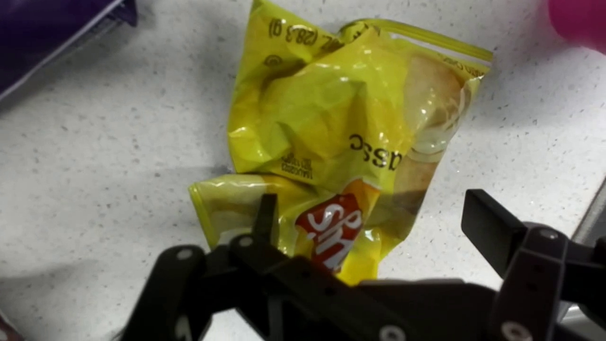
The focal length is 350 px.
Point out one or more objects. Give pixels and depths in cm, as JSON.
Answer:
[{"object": "yellow bag", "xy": [326, 113], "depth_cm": 13.2}]

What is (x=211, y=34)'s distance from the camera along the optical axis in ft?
0.485

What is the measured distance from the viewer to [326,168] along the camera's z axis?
0.140 meters

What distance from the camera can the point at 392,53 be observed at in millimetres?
132

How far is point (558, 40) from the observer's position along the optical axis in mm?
184

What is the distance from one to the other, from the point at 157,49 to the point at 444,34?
0.436 feet

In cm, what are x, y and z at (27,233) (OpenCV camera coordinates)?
(-13.8, 3.1, 17.2)

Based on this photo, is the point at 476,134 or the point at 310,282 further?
the point at 476,134

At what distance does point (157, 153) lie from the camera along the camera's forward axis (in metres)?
0.166

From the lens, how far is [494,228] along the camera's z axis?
0.135 metres

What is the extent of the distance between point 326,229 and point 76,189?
0.400ft

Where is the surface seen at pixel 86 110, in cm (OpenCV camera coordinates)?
(-9.5, -2.6, 15.1)

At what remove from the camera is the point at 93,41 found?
13.9cm

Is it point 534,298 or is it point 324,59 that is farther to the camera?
point 324,59

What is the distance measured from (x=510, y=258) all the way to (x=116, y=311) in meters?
0.210

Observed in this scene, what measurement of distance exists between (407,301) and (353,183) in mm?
56

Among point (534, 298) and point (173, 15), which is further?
point (173, 15)

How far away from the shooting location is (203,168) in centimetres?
17.4
